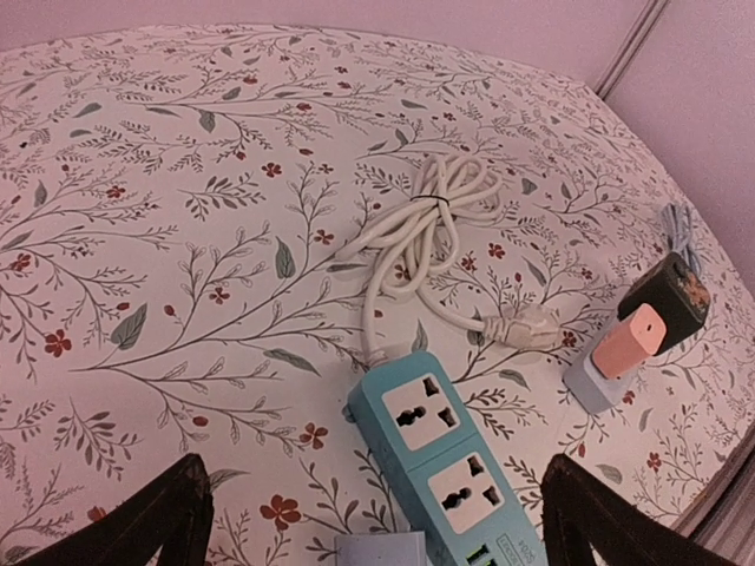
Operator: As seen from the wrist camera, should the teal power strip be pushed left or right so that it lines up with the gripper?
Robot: left
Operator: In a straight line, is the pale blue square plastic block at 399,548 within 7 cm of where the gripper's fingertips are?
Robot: no
